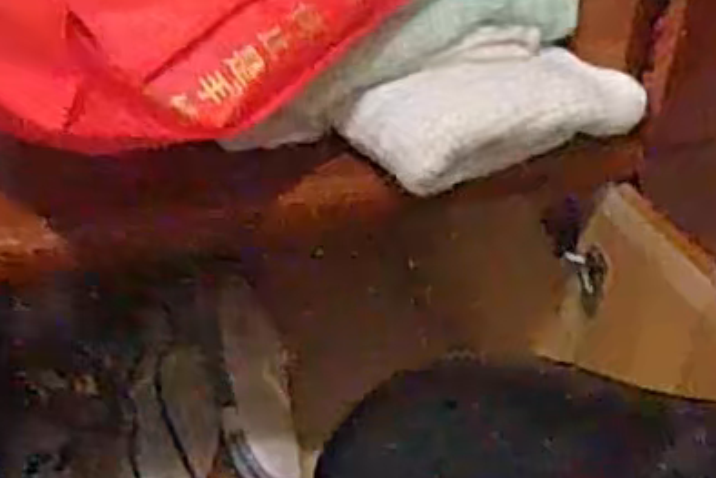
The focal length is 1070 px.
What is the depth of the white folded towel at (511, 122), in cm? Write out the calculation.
Edge pixels: (364, 156), (626, 74)
Physical span ≈ 19.6 cm
Span in the image = √((626 − 364)² + (156 − 74)²) = 275 px
Depth = focal length × physical span ÷ span in the image = 1070 × 19.6 ÷ 275 = 76.3 cm
